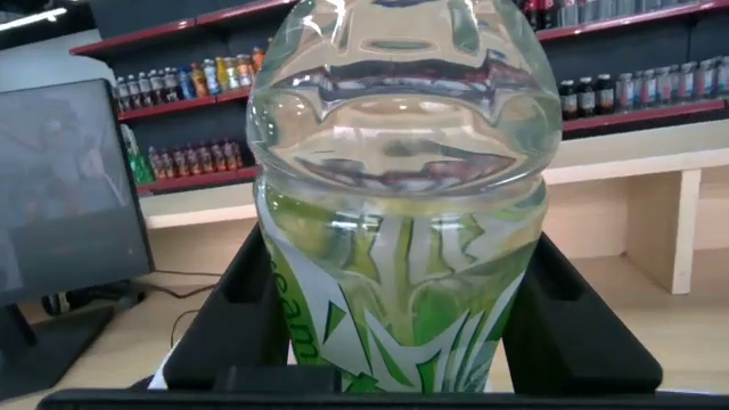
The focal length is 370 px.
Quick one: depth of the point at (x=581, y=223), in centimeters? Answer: Approx. 52.6 cm.
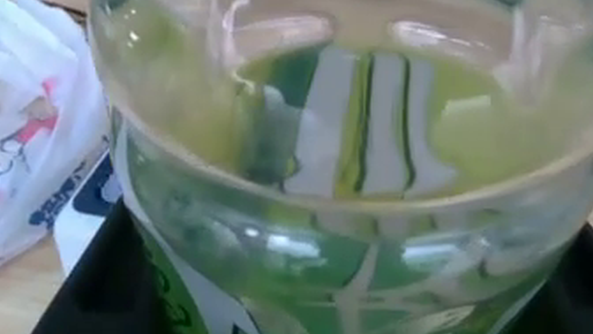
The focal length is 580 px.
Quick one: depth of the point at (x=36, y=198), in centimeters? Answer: Approx. 37.0 cm.
